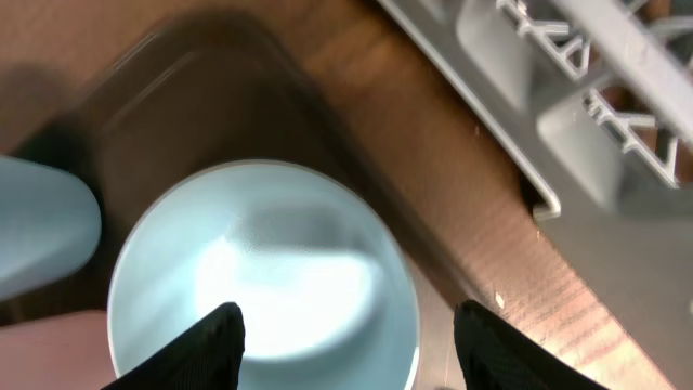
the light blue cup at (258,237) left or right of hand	left
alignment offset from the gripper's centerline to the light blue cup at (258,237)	left 0.044m / down 0.023m
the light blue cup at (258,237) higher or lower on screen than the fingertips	higher
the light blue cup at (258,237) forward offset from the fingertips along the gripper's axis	0.076m
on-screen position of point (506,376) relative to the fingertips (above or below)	below
